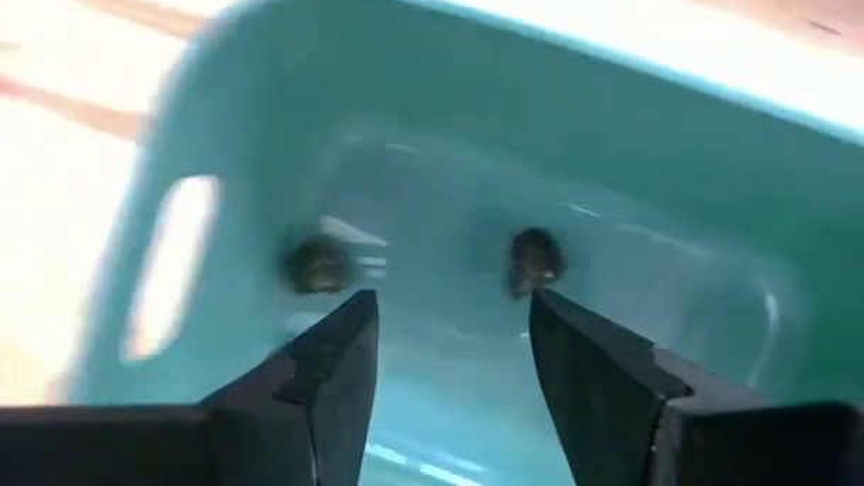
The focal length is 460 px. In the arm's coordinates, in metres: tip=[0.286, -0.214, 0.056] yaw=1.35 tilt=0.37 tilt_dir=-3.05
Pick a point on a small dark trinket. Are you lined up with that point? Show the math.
Small dark trinket: pixel (537, 258)
Spot straight below the gripper: (464, 280)
Error right in the image ≈ 0.024 m
Error up in the image ≈ 0.008 m
Image right, in the arm's axes = (cos(yaw), sin(yaw)) = (cos(1.35), sin(1.35)) = (0.219, 0.976)
Image up, in the arm's axes = (-sin(yaw), cos(yaw)) = (-0.976, 0.219)
Move = error right * image right + error up * image up = 0.024 * (0.219, 0.976) + 0.008 * (-0.976, 0.219) = (-0.003, 0.025) m
New position = tip + move = (0.286, -0.214) + (-0.003, 0.025) = (0.283, -0.189) m
Length of the move = sqrt((-0.003)^2 + 0.025^2) = 0.025 m
Lined up (within 0.02 m)? 0.025 >= 0.02, so no
